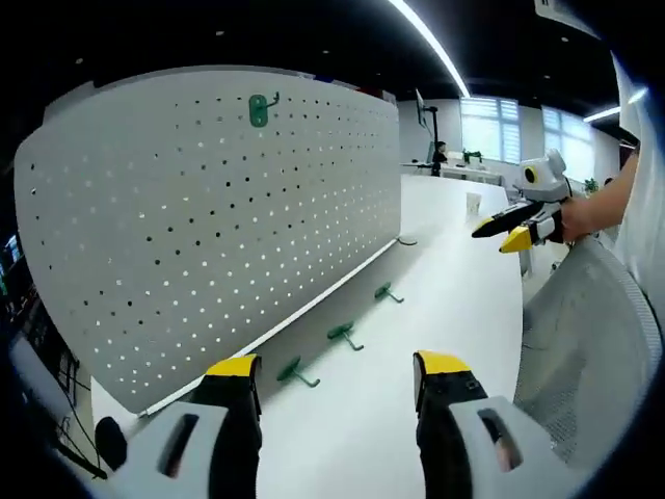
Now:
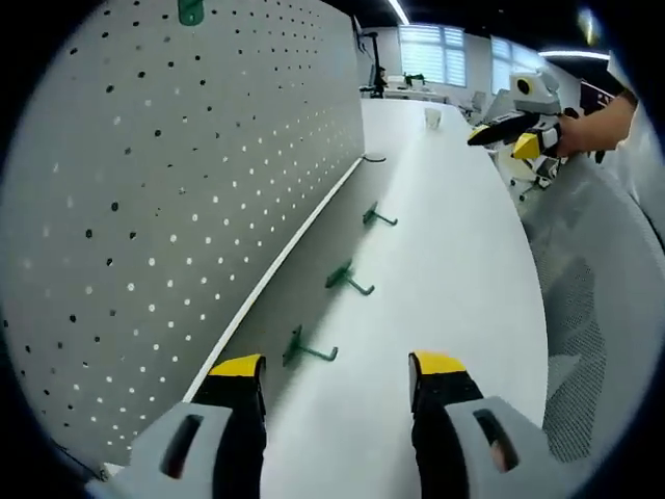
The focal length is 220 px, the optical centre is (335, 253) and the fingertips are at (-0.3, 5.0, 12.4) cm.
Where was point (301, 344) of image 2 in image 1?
[295, 370]
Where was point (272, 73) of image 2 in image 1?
[321, 166]
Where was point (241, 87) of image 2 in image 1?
[295, 178]
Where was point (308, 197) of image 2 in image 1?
[336, 268]
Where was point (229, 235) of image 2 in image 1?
[252, 291]
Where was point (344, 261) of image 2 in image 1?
[347, 322]
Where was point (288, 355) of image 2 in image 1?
[282, 375]
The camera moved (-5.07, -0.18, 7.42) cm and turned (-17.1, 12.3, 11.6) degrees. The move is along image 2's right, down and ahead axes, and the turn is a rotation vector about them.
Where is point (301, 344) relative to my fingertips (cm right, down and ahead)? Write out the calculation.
Match in image 1: (295, 370)
Lens distortion: too large to triangulate
Estimated depth ≈ 20.1 cm
Right of the camera ≈ -3.3 cm
Down from the camera ≈ 8.9 cm
From the fingertips = (right, down, depth) - fingertips = (-3.3, 8.9, 20.1) - (-0.3, 5.0, 12.4) = (-3.0, 3.9, 7.7) cm
Is that point where the fingertips would close? no
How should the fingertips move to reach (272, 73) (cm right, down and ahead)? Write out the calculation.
Match in image 1: (321, 166)
Lens distortion: too large to triangulate
Estimated depth ≈ 17.3 cm
Right of the camera ≈ -6.9 cm
Down from the camera ≈ -19.8 cm
From the fingertips = (right, down, depth) - fingertips = (-6.9, -19.8, 17.3) - (-0.3, 5.0, 12.4) = (-6.6, -24.8, 4.9) cm
Is that point where the fingertips would close? no
